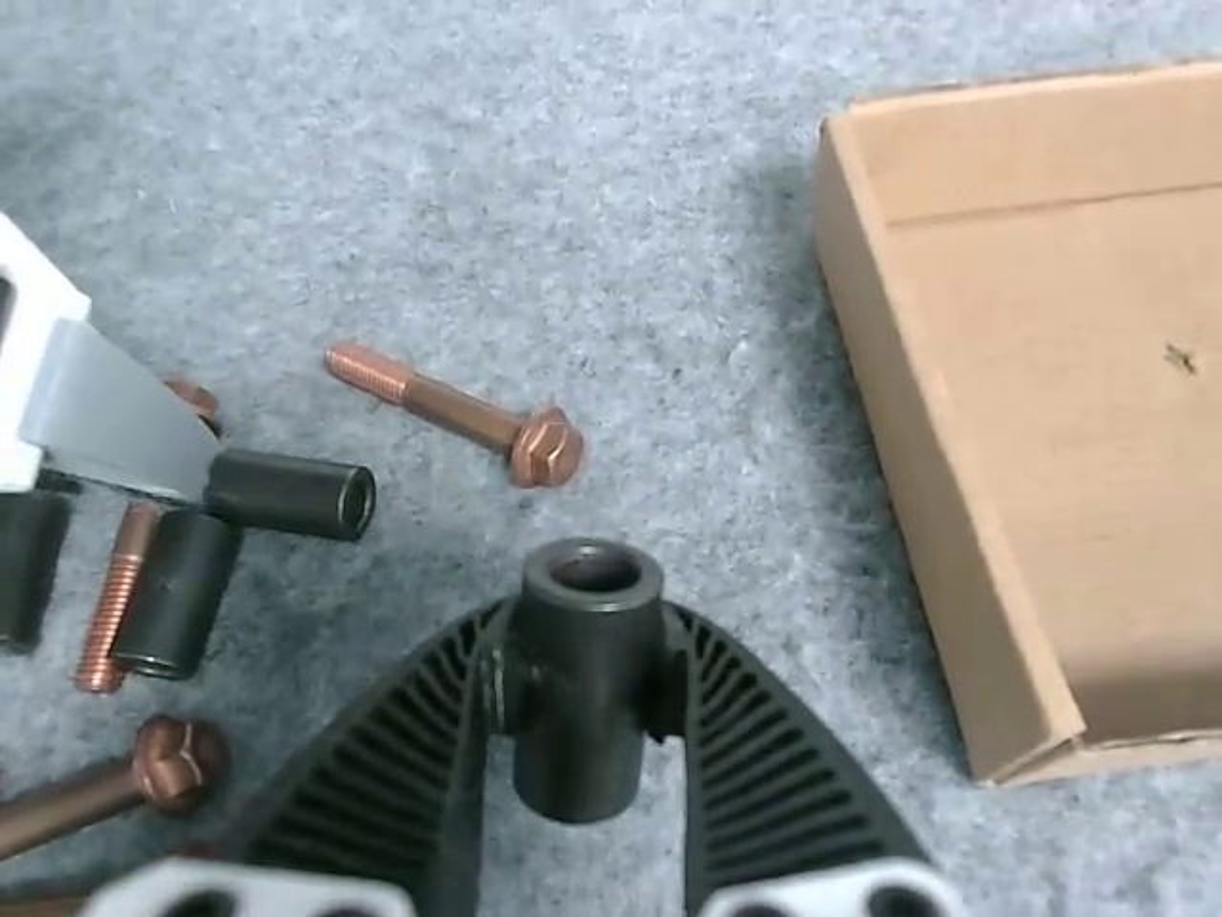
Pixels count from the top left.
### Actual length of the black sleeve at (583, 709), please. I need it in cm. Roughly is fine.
~4cm.

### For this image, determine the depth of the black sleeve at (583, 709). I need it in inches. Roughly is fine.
~5in.

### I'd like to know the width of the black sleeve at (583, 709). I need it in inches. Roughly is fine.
~1in.

